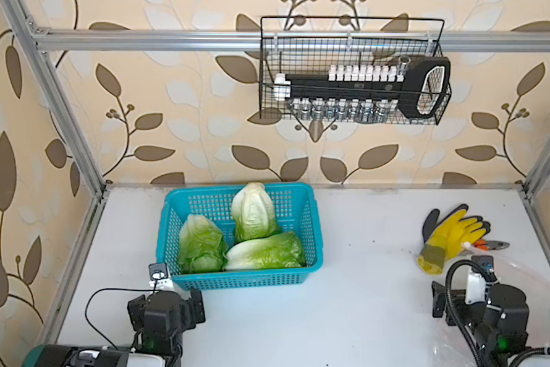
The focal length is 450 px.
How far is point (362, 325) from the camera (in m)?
0.949
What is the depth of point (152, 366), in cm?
66.0
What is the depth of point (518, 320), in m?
0.710
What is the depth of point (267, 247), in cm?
97.3
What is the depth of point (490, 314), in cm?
73.9
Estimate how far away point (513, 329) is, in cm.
72.2
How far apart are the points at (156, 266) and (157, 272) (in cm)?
1.3
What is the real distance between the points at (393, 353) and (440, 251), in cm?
28.9
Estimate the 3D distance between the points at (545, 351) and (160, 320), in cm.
57.1
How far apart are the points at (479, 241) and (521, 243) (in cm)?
10.8
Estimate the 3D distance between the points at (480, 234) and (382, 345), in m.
0.386
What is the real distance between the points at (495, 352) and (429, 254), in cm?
35.4
